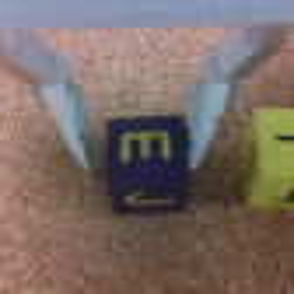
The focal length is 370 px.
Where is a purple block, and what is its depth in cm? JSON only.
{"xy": [148, 169], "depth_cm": 15.3}
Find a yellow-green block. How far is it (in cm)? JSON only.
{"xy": [267, 152], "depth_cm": 15.2}
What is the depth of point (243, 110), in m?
0.205
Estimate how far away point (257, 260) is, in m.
0.164
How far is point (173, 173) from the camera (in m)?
0.152
